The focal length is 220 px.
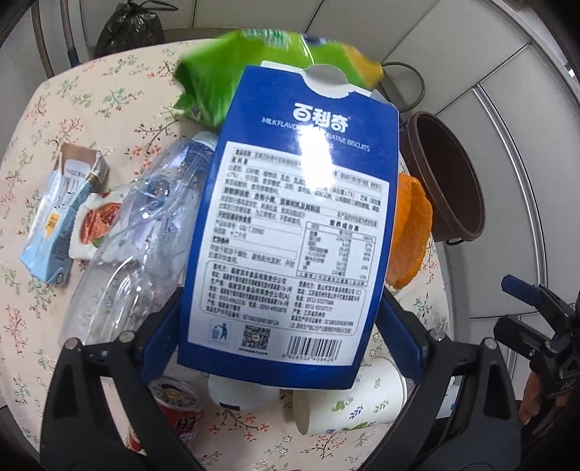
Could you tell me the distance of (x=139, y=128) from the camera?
17.2 cm

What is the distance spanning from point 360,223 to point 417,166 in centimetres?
25.9

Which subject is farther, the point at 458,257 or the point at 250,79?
the point at 458,257

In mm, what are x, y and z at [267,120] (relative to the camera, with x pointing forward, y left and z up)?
(93, 6, 49)

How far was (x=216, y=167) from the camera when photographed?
0.090 metres

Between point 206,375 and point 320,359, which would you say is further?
point 206,375

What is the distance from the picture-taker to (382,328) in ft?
0.305

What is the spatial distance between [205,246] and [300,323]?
0.051m

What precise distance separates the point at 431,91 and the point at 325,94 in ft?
2.763

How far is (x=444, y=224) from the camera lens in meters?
0.264

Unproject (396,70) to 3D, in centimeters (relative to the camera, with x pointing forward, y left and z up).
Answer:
(68.4, -50.5, 68.0)

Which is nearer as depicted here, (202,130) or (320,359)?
(320,359)

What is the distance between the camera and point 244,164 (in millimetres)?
91

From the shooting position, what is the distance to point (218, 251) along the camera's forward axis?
88mm

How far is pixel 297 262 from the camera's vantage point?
0.090 metres

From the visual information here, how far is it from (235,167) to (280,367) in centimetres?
9.1

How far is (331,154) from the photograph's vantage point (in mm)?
95

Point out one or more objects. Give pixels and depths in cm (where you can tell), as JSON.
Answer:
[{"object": "milk carton", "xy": [62, 217]}, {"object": "paper cup", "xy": [348, 402]}, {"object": "clear plastic bottle", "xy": [145, 232]}, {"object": "nut wrapper", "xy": [94, 225], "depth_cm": 12.2}, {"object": "green snack bag", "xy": [219, 69]}, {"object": "blue biscuit box", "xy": [290, 225], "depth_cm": 9.1}]
